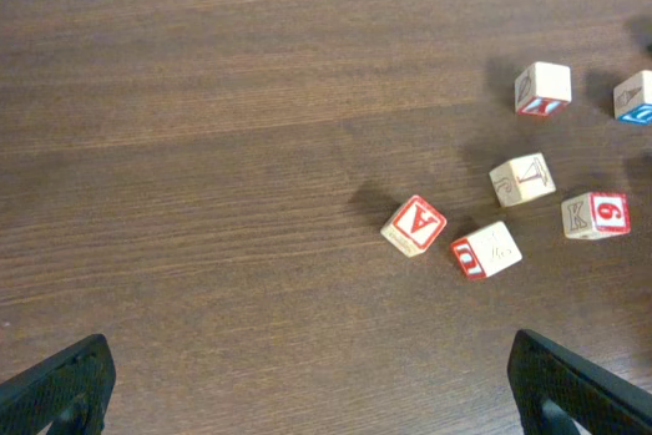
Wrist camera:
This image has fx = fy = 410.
Aiming the tool tip at the blue-marked cube at (646,94) without moving forward requires 26.9 centimeters to the right and 1.5 centimeters up.
The red-lettered block at (414,227) is positioned to the gripper's right.
Along the gripper's pointing direction, the blue-marked cube at (646,94) lies ahead of the fingertips by 26.3 centimeters.
In this image, the depth of the red-lettered block at (414,227) is roughly 28.0 centimeters.
